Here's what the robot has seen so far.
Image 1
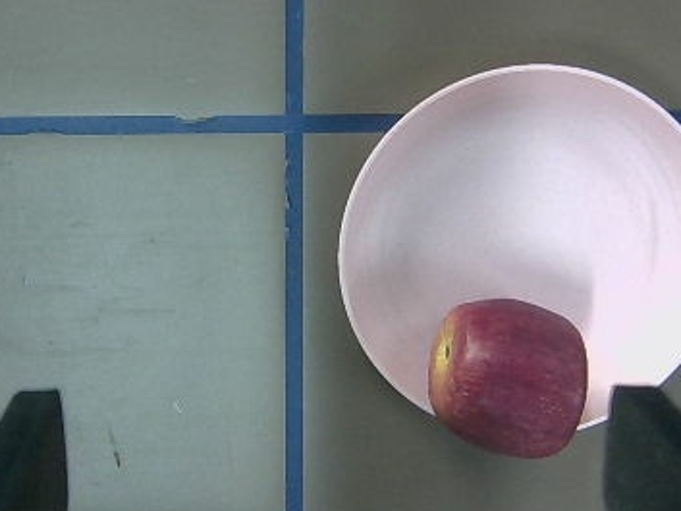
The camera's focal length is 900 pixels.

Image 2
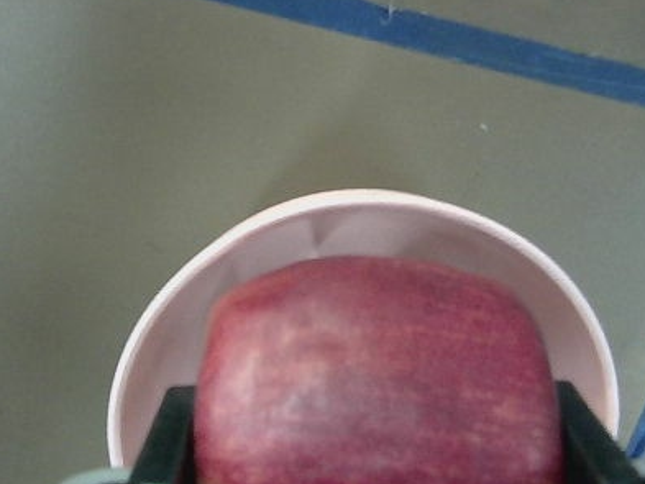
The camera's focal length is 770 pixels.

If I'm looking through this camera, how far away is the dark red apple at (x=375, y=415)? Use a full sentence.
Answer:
By my estimate, the dark red apple at (x=375, y=415) is 12.6 cm from the camera.
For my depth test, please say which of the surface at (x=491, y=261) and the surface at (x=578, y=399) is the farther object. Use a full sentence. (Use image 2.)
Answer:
Measured from the camera, the farther of the surface at (x=491, y=261) and the surface at (x=578, y=399) is the surface at (x=491, y=261).
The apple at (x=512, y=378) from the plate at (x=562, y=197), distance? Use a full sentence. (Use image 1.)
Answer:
The 3D distance between the apple at (x=512, y=378) and the plate at (x=562, y=197) comes to 11.0 cm.
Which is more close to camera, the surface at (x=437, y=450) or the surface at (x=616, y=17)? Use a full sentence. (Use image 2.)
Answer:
Of the surface at (x=437, y=450) and the surface at (x=616, y=17), the lower depth value goes to the surface at (x=437, y=450).
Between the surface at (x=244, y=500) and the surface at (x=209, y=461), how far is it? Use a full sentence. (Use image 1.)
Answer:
From the surface at (x=209, y=461) to the surface at (x=244, y=500) it is 3.1 cm.
